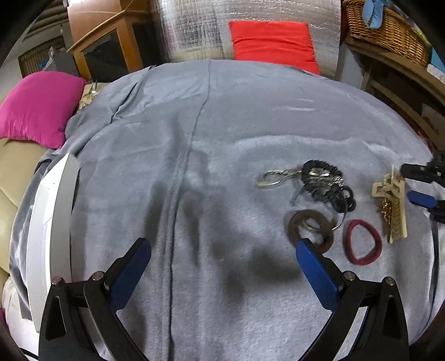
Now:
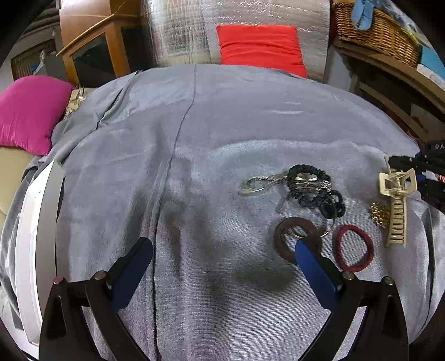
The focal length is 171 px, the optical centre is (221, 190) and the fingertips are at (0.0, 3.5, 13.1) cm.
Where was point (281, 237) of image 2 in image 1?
[295, 228]
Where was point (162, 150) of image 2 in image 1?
[180, 143]
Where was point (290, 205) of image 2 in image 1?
[304, 198]
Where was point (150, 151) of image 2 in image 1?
[168, 144]
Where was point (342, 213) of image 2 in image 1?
[352, 207]
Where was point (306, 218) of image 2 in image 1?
[318, 211]
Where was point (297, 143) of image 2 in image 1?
[311, 139]
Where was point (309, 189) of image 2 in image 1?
[322, 184]
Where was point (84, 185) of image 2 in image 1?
[101, 176]
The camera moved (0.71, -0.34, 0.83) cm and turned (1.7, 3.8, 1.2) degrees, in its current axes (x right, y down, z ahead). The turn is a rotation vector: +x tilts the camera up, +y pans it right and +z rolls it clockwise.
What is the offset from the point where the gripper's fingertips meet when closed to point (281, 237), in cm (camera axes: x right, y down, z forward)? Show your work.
Match in image 1: (295, 228)
Lens distortion: small
Without the rotation = (295, 228) rotated by (-1.7, -3.8, -1.2) degrees = (283, 231)
Disparity in y = 231 - 237 = -6 px, too small to triangulate
Estimated depth ≈ 14.9 cm
Right of the camera ≈ 5.7 cm
Down from the camera ≈ 4.4 cm
Offset = (right, down, depth) - fingertips = (5.7, 4.4, 14.9) - (0.0, 3.5, 13.1) = (5.7, 0.9, 1.8) cm
Between the fingers? no
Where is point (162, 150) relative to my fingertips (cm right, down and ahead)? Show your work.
Match in image 1: (180, 143)
Lens distortion: small
Without the rotation = (180, 143) rotated by (-1.7, -3.8, -1.2) degrees = (167, 149)
Disparity in x = 167 - 162 = 5 px, too small to triangulate
Estimated depth ≈ 25.5 cm
Right of the camera ≈ -9.3 cm
Down from the camera ≈ -6.4 cm
Offset = (right, down, depth) - fingertips = (-9.3, -6.4, 25.5) - (0.0, 3.5, 13.1) = (-9.3, -9.9, 12.4) cm
Between the fingers? no
